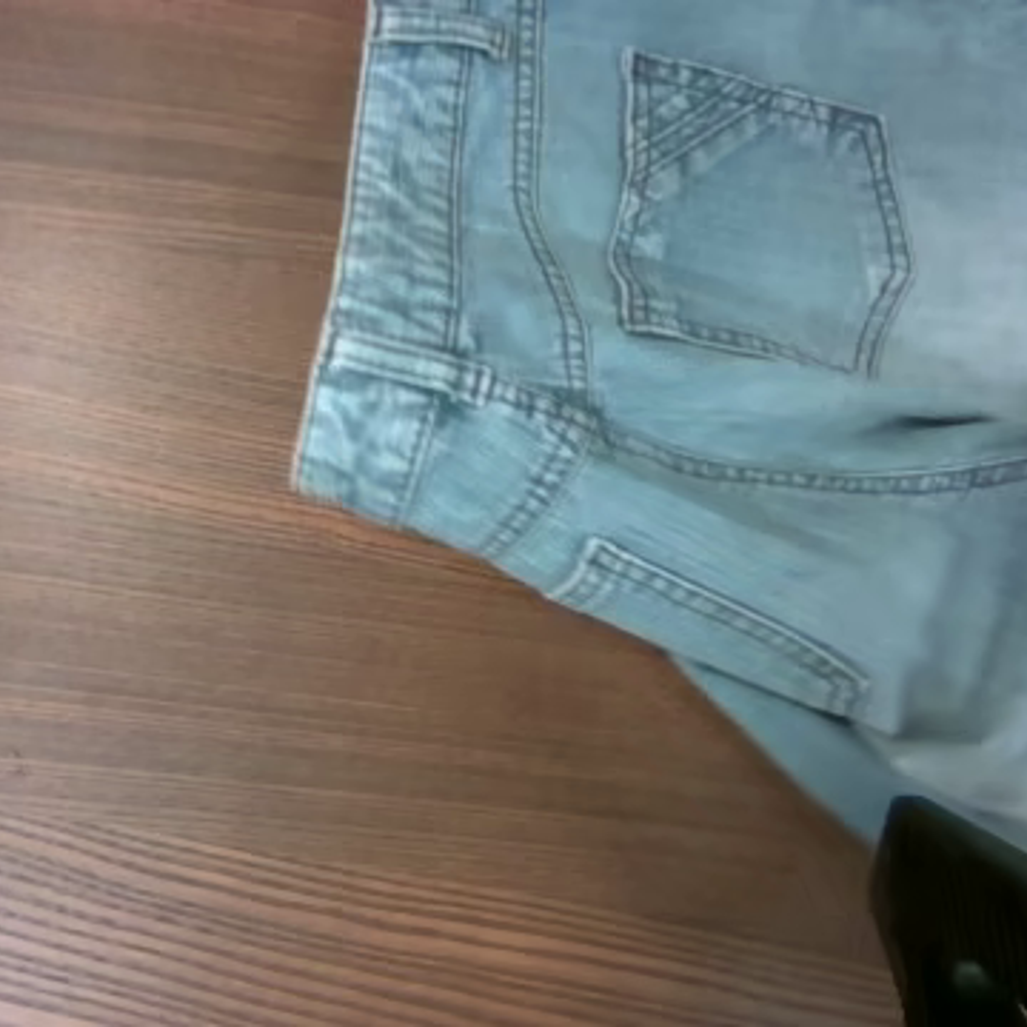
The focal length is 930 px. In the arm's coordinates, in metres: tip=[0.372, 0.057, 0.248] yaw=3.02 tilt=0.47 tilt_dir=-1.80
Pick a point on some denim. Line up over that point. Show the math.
Denim: pixel (837, 309)
Where the gripper would land: (393, 607)
Gap right in the image ≈ 0.172 m
Gap up in the image ≈ 0.120 m
Image right, in the arm's axes = (cos(yaw), sin(yaw)) = (cos(3.02), sin(3.02)) = (-0.993, 0.121)
Image up, in the arm's axes = (-sin(yaw), cos(yaw)) = (-0.121, -0.993)
Move = gap right × image right + gap up × image up = 0.172 × (-0.993, 0.121) + 0.120 × (-0.121, -0.993) = (-0.185, -0.098) m
Target = tip + move = (0.372, 0.057) + (-0.185, -0.098) = (0.187, -0.041) m
Length of the move = √((-0.185)² + (-0.098)²) = 0.209 m
Lined up before the move (within 0.02 m)? 0.209 ≥ 0.02, so no
